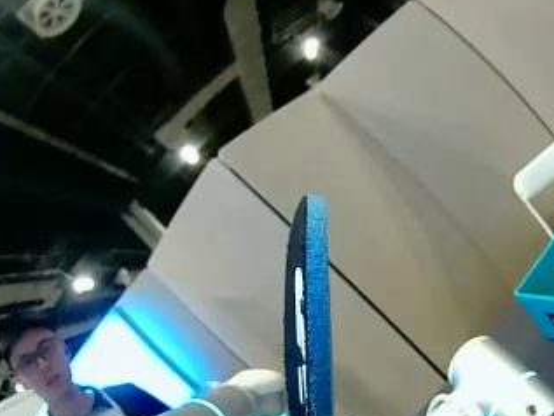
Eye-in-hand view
I'd like the distance from the camera to the spot at pixel (x=547, y=231). Tell me briefly.

The estimated depth of the spot at pixel (x=547, y=231) from the camera is 1.55 m.

I'd like the distance from the camera to the spot at pixel (x=245, y=406). Tell me briefly.

The estimated depth of the spot at pixel (x=245, y=406) from the camera is 0.54 m.

I'd like the distance from the camera to the spot at pixel (x=383, y=394). Tell me briefly.

The estimated depth of the spot at pixel (x=383, y=394) from the camera is 1.56 m.

I'd like the distance from the camera to the spot at pixel (x=105, y=51). Tell me briefly.

The estimated depth of the spot at pixel (x=105, y=51) from the camera is 3.79 m.

I'd like the distance from the camera to the spot at pixel (x=243, y=383). Tell me briefly.

The estimated depth of the spot at pixel (x=243, y=383) from the camera is 0.59 m.

I'd like the distance from the camera to the spot at pixel (x=116, y=187). Tell me briefly.

The estimated depth of the spot at pixel (x=116, y=187) from the camera is 5.61 m.

